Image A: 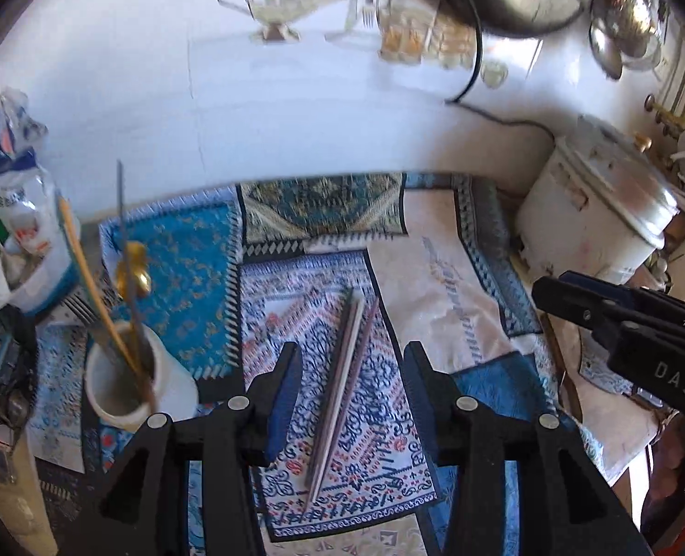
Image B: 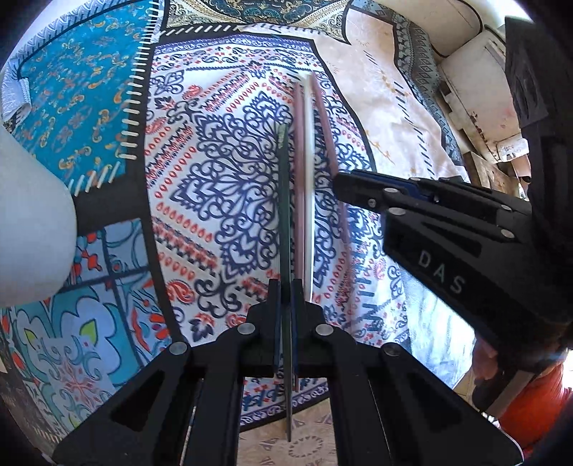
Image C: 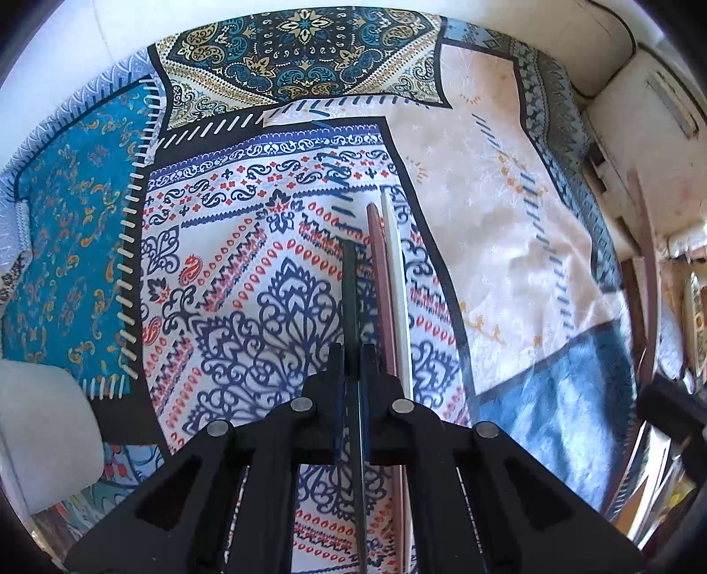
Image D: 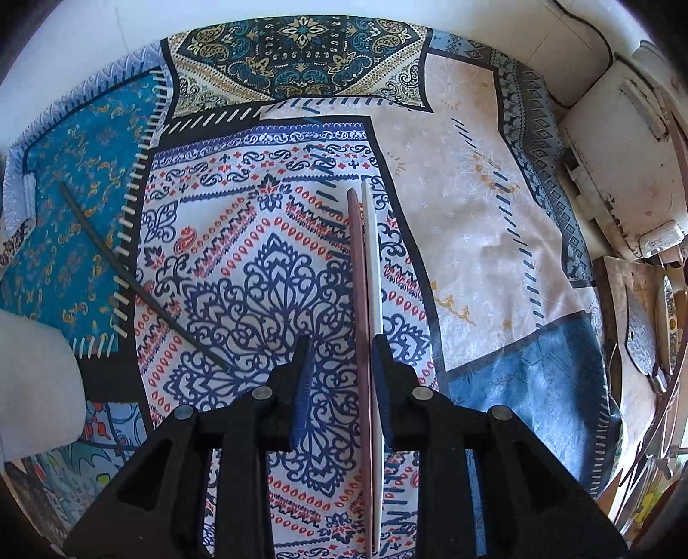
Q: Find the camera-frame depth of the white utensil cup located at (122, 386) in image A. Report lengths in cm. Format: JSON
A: {"estimate_cm": 18.9}
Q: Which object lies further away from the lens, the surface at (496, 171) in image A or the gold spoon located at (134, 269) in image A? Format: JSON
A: {"estimate": "surface at (496, 171) in image A"}
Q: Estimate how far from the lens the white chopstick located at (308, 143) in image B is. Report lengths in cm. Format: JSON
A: {"estimate_cm": 14.9}
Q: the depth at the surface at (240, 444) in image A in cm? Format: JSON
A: {"estimate_cm": 6.4}
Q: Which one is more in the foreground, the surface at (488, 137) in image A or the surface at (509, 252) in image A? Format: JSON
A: {"estimate": "surface at (488, 137) in image A"}
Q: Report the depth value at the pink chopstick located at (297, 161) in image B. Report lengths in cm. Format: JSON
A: {"estimate_cm": 14.6}
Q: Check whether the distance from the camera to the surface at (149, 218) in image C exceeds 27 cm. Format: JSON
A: {"estimate": false}
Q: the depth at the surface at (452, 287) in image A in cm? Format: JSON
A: {"estimate_cm": 37.1}
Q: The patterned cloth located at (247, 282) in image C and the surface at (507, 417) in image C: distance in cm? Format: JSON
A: {"estimate_cm": 16.9}
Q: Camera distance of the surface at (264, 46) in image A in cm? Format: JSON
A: {"estimate_cm": 22.2}
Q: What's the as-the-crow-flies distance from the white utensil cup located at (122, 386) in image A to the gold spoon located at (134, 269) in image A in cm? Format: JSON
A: {"estimate_cm": 11.3}
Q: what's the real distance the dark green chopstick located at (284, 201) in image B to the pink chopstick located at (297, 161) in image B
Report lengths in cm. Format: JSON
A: {"estimate_cm": 3.1}
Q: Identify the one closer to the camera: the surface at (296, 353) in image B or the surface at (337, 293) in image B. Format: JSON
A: {"estimate": "surface at (296, 353) in image B"}
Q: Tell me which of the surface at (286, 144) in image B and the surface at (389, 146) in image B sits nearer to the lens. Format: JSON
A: {"estimate": "surface at (286, 144) in image B"}
